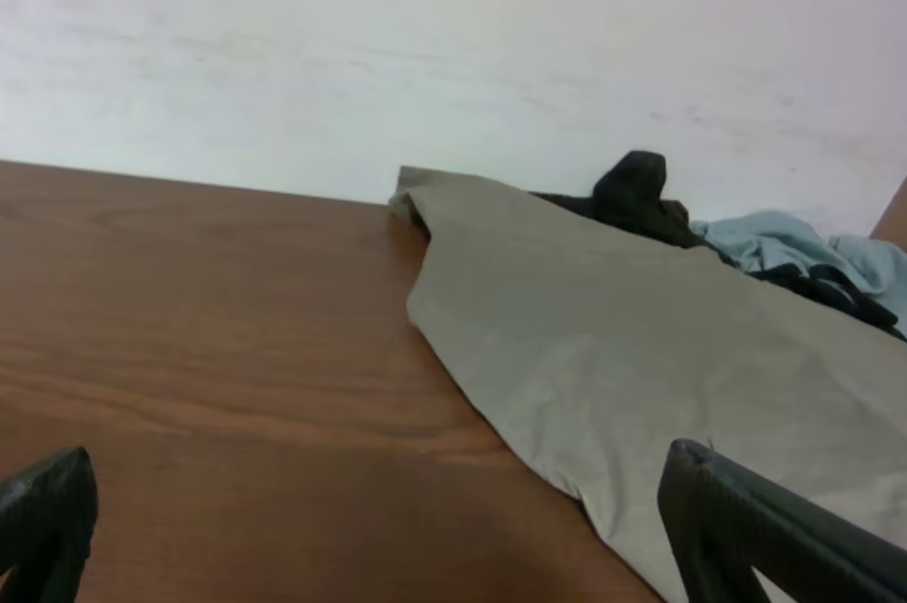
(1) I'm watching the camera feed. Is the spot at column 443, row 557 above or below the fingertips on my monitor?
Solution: below
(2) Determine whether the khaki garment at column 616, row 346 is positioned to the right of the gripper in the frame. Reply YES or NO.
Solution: YES
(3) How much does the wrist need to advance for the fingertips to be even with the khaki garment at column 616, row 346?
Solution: ~250 millimeters
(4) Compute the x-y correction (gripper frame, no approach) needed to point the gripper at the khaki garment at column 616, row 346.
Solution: right: 156 millimeters; down: 122 millimeters
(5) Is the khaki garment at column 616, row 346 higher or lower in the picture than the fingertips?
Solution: higher
